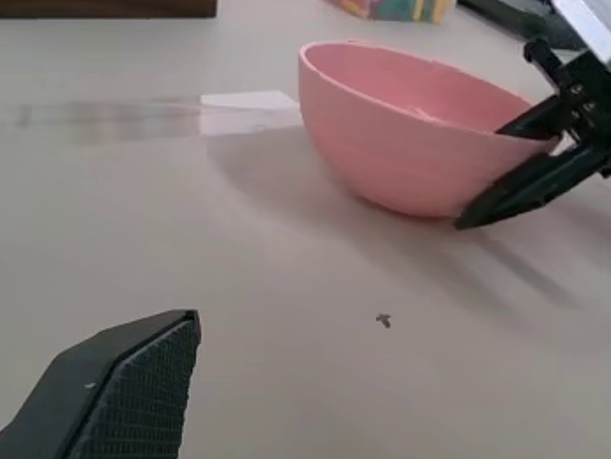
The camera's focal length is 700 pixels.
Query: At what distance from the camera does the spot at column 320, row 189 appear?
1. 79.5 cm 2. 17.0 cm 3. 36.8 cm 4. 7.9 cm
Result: 3.
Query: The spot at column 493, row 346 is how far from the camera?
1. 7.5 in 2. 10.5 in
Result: 2.
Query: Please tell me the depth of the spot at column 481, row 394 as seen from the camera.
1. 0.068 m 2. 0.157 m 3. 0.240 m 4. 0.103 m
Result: 3.
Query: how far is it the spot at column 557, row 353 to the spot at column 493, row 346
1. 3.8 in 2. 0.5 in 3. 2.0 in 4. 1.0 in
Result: 4.
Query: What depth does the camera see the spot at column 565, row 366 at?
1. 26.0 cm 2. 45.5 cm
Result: 1.
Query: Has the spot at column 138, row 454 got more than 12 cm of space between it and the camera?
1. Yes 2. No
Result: 2.
